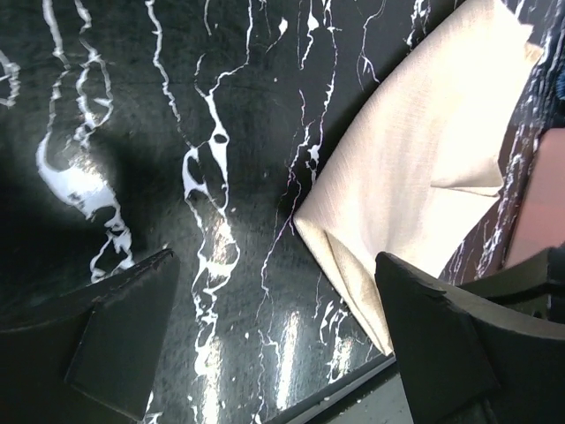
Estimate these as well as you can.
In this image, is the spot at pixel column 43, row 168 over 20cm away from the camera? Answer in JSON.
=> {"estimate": false}
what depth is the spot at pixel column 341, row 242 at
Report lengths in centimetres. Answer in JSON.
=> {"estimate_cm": 21.6}
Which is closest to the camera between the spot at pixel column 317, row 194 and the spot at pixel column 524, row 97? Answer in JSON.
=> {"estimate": "spot at pixel column 317, row 194"}
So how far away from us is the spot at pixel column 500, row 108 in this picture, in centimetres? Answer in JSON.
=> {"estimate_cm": 37.3}
